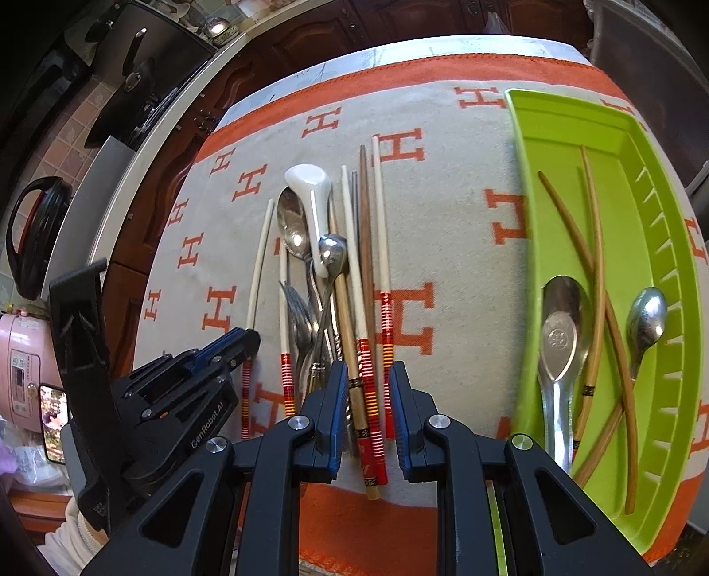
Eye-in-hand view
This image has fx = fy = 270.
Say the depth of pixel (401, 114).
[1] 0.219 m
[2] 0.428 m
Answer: 1
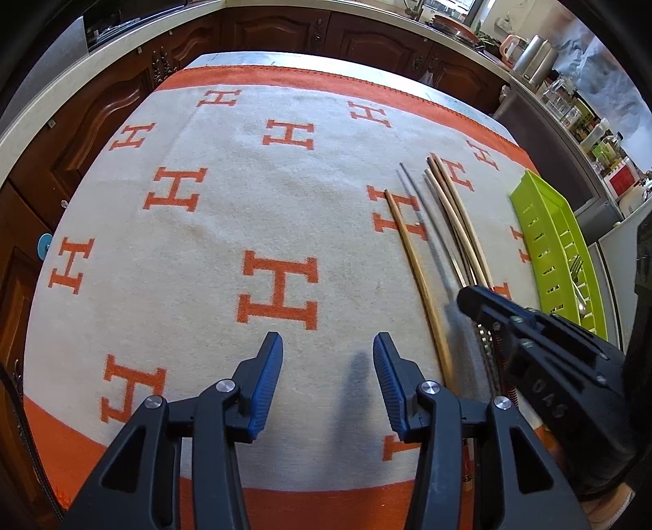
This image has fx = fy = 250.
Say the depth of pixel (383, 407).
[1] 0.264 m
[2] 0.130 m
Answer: 2
